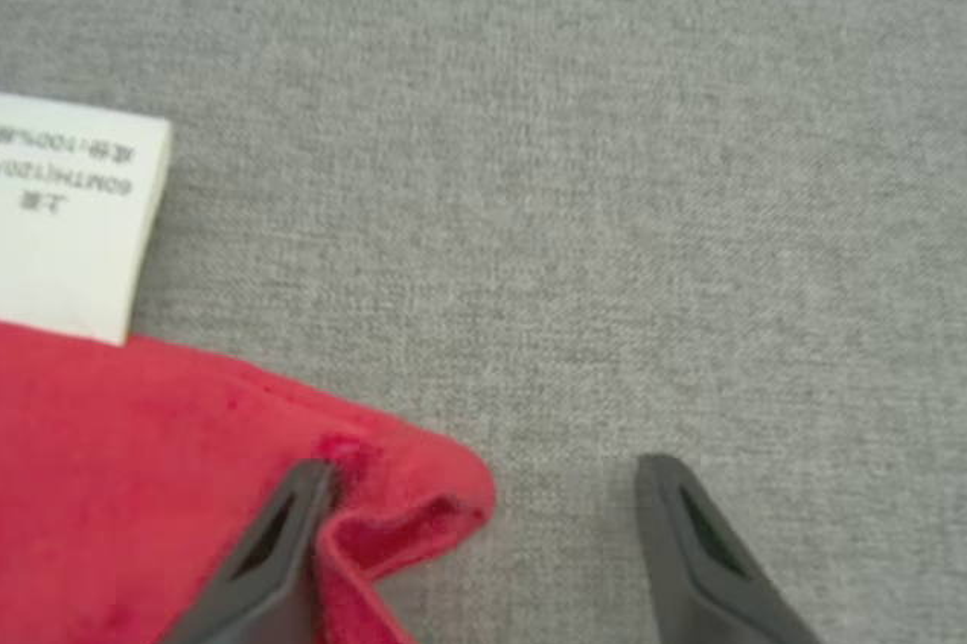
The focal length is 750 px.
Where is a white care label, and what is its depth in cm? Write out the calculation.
Pixel: (40, 229)
Edge pixels: (22, 323), (65, 102)
Span in pixels = √((65 - 22)² + (323 - 102)²) = 225 px
Physical span ≈ 3.2 cm
Depth = focal length · physical span / span in pixels = 750 · 3.2 / 225 = 10.7 cm
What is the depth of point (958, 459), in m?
0.12
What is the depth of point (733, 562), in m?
0.09
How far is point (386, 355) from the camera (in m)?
0.11
